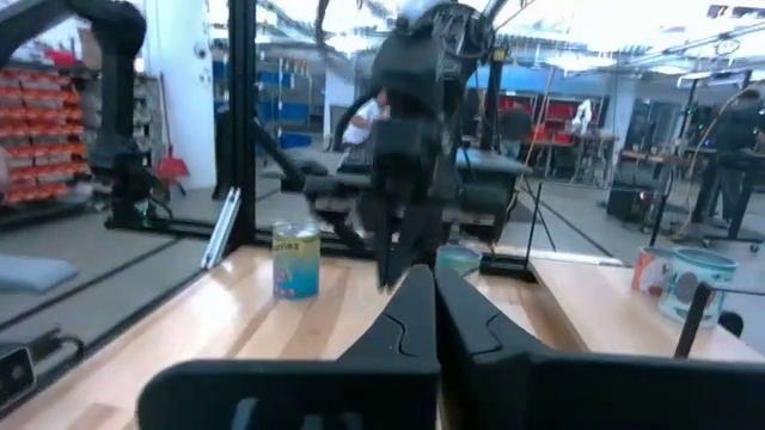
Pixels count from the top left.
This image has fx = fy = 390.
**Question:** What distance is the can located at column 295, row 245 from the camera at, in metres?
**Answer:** 0.54m

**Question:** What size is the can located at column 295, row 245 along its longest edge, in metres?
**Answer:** 0.11m

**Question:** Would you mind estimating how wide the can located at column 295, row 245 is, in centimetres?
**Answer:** 7cm

